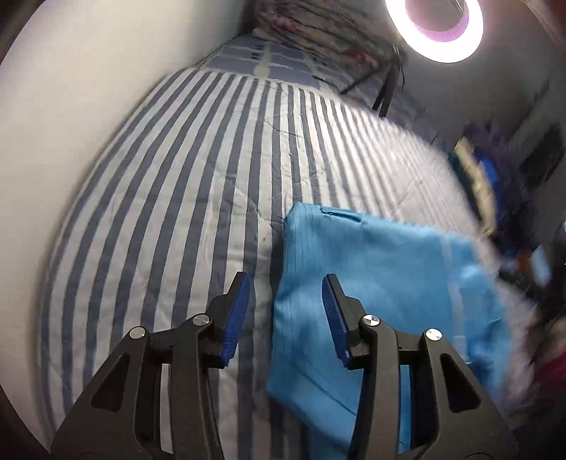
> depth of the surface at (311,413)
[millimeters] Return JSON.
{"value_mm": 103}
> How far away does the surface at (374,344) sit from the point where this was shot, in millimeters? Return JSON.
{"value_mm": 63}
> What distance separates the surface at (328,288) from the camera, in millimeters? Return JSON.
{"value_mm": 101}
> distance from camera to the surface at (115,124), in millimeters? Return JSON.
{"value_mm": 187}
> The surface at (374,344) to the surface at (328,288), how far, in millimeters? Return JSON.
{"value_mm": 41}
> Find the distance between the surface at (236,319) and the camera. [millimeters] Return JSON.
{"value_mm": 83}
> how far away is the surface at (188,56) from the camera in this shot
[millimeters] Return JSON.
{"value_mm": 319}
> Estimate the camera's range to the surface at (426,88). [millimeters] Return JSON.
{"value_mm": 1011}
